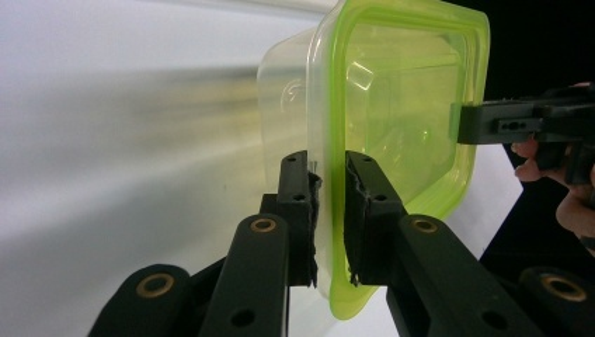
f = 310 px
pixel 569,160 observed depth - 191 mm
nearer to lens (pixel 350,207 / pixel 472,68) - Pixel 350,207
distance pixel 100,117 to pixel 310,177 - 97 mm
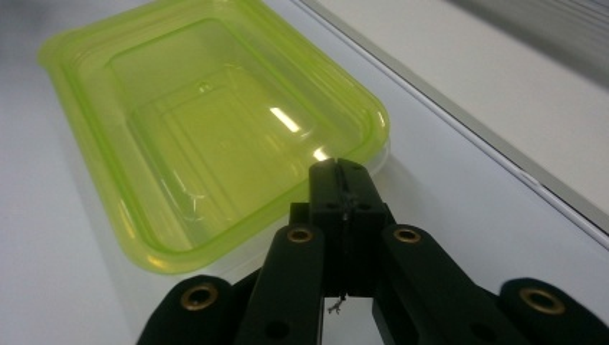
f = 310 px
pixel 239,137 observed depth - 184 mm
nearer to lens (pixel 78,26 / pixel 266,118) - Pixel 266,118
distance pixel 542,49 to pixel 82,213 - 290 mm
